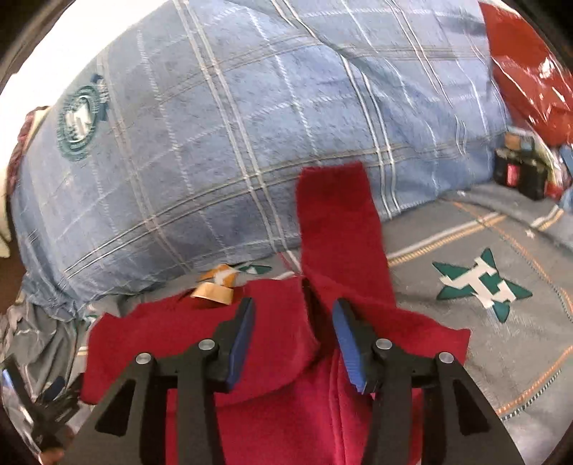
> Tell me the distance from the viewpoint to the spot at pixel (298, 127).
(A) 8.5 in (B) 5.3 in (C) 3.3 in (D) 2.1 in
A
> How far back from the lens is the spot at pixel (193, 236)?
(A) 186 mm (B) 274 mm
B
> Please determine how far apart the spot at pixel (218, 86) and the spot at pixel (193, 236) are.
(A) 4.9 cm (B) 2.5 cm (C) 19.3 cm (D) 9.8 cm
C
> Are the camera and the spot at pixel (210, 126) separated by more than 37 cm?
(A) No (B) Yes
A
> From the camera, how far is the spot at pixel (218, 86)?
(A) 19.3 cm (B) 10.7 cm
A
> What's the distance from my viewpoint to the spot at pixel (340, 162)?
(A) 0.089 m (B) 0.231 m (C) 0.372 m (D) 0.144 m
B
